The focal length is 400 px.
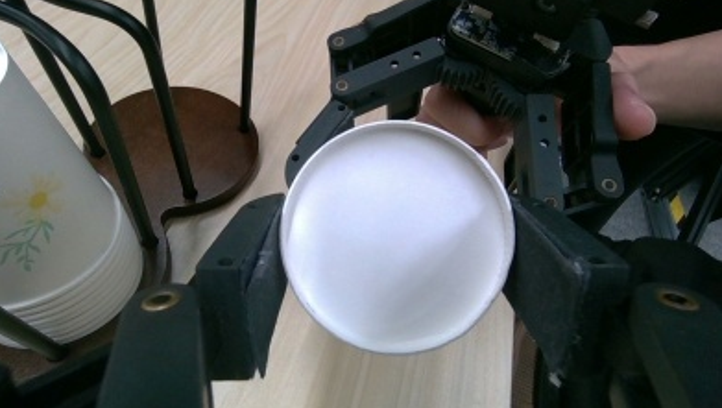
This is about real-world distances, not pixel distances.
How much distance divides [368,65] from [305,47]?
22.8cm

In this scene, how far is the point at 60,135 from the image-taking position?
0.134m

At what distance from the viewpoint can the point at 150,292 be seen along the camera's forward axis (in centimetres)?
6.9

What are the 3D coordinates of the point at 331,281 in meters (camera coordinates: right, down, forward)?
(-0.006, 0.017, 0.088)

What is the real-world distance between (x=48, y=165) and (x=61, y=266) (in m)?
0.042

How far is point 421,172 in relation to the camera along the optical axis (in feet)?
0.295

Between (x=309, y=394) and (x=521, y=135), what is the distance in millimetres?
159

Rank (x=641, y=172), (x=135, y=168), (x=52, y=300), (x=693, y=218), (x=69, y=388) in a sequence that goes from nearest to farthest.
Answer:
(x=69, y=388), (x=52, y=300), (x=135, y=168), (x=641, y=172), (x=693, y=218)

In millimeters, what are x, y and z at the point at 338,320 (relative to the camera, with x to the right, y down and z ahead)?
(-5, 25, 87)

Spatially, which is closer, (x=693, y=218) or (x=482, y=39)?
(x=482, y=39)

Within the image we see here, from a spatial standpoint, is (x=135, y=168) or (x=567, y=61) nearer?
(x=567, y=61)

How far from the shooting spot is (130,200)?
182mm

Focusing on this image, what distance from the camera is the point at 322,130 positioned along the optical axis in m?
0.156

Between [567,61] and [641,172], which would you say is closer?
[567,61]

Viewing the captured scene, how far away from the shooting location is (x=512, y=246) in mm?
88

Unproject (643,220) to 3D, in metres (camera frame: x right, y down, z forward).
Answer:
(0.961, 0.056, 1.368)

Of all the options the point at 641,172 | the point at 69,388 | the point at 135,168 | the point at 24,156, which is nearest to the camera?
the point at 69,388

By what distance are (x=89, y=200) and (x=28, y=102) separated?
0.146ft

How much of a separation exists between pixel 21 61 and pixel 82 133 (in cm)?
12.3

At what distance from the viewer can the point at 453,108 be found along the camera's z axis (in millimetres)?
189

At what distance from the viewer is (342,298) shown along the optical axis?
0.288 ft

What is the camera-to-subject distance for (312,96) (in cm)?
33.1

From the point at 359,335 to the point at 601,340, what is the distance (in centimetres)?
4.6
